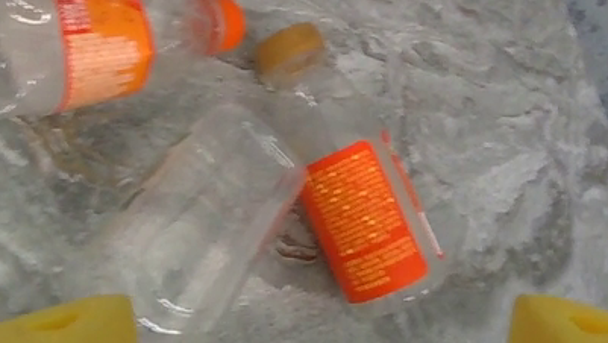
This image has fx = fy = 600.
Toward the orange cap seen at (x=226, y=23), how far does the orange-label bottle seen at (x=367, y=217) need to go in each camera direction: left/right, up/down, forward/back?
Left by 0.072 metres / up by 0.099 metres / forward by 0.007 metres.
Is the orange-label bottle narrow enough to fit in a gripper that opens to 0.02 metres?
No.
